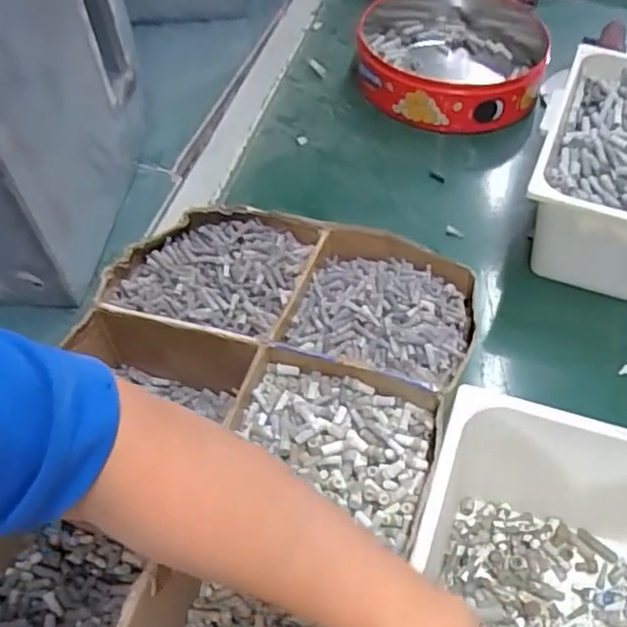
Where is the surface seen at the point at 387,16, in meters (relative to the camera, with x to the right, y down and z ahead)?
(0.107, -0.404, 0.922)

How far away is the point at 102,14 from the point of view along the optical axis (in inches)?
26.30

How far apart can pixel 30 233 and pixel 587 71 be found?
56.3cm

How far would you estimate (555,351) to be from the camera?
602 mm

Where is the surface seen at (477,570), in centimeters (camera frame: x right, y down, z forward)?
(11.9, 18.6, 43.2)

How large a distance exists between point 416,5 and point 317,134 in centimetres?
28.1

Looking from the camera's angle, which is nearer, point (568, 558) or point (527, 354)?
point (568, 558)

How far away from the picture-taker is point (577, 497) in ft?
1.439

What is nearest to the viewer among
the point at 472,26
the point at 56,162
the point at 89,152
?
the point at 56,162

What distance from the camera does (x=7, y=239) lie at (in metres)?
0.564

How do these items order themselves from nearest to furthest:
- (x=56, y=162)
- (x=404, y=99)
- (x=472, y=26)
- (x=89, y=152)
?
(x=56, y=162) → (x=89, y=152) → (x=404, y=99) → (x=472, y=26)

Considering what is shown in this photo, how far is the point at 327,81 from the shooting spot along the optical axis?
87.3cm

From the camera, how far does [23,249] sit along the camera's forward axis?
0.569 metres

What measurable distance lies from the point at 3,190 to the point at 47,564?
0.282m

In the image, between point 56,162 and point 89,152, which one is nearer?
point 56,162

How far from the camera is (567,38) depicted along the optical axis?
1016 mm

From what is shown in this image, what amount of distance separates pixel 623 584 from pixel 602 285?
0.298 metres

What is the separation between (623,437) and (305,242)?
0.938ft

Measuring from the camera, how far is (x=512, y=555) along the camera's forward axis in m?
0.440

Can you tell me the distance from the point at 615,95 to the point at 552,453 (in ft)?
1.442

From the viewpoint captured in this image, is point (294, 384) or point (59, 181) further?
point (59, 181)

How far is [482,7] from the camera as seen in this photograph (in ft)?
2.972

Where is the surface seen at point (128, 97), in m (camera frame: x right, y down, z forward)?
(-0.190, -0.222, 0.725)
